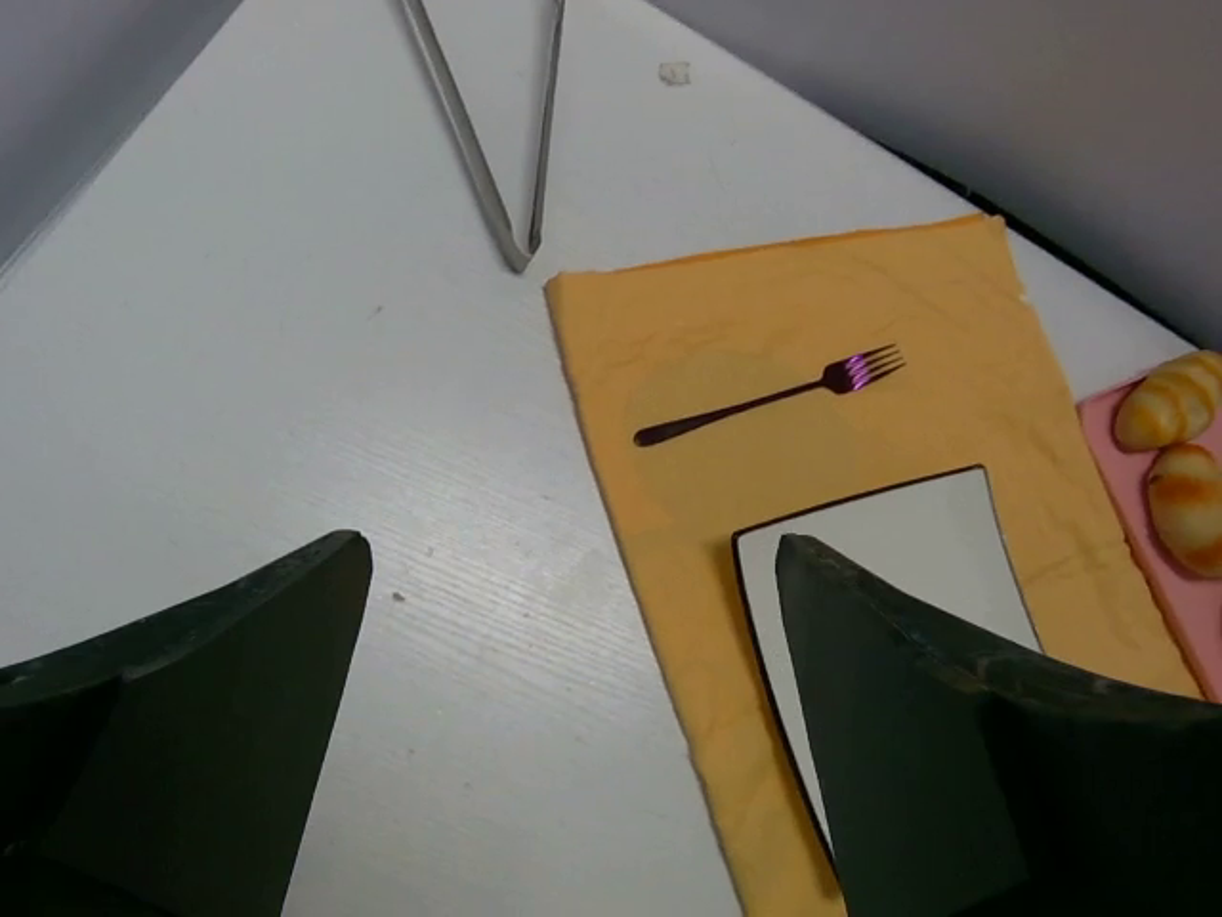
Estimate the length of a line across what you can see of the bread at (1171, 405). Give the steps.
True size ≈ 6.2 cm
Endpoints: (1156, 369), (1185, 440)
Size in the image = √((1185 - 1156)² + (440 - 369)²) = 77 px
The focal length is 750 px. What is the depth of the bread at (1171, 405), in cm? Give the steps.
Depth = focal length · true size / size in the image = 750 · 6.2 / 77 = 60.4 cm
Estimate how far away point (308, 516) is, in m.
0.40
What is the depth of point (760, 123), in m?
0.58
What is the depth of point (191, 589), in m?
0.37
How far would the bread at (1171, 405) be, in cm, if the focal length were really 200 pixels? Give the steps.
Depth = focal length · true size / size in the image = 200 · 6.2 / 77 = 16.1 cm
